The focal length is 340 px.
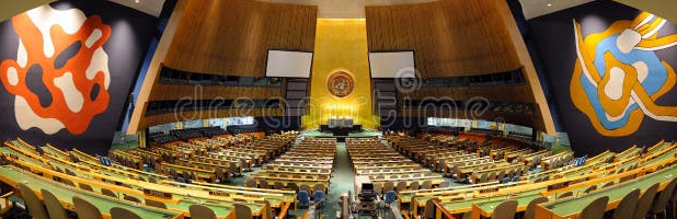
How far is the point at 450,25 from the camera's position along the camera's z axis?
21490mm

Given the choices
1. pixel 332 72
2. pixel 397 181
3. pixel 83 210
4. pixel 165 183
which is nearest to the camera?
pixel 83 210

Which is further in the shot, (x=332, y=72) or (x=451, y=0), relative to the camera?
(x=332, y=72)

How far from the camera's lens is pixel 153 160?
13501mm

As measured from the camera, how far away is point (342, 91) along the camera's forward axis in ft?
105

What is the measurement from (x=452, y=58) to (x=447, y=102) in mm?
3562

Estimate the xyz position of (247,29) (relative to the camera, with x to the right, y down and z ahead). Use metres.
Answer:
(-6.06, -5.36, 22.41)

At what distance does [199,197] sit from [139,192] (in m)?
0.99

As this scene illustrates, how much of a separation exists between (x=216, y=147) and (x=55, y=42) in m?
8.66

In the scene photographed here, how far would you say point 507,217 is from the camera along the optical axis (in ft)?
15.0

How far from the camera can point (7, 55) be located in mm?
12957

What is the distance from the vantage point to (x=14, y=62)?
43.1ft

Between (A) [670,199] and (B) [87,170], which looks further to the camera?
(B) [87,170]

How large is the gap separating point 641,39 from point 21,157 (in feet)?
67.8

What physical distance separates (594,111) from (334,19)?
2056cm

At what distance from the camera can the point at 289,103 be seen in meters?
28.8

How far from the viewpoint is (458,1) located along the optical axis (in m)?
20.3

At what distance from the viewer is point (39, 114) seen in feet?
45.7

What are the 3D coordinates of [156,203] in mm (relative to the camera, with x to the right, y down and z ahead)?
(-2301, 1175, 4357)

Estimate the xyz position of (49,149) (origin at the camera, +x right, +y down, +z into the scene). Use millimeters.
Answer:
(-10552, 1443, 12561)

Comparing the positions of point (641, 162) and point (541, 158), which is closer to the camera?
point (641, 162)

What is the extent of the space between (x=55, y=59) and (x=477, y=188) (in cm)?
1654

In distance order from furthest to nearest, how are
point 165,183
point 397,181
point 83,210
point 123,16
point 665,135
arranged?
point 123,16 > point 665,135 > point 397,181 > point 165,183 > point 83,210
